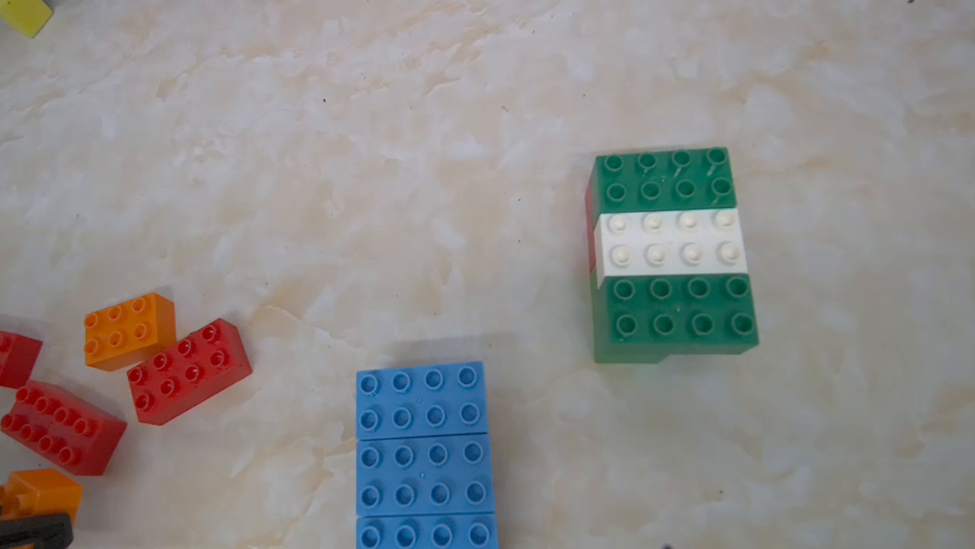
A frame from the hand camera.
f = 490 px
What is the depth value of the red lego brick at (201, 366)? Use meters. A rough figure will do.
roughly 0.28 m
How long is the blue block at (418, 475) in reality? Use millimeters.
roughly 63 mm
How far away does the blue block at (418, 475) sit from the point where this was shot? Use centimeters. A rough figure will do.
roughly 23 cm
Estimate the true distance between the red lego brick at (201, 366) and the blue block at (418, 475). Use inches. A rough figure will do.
roughly 6 in
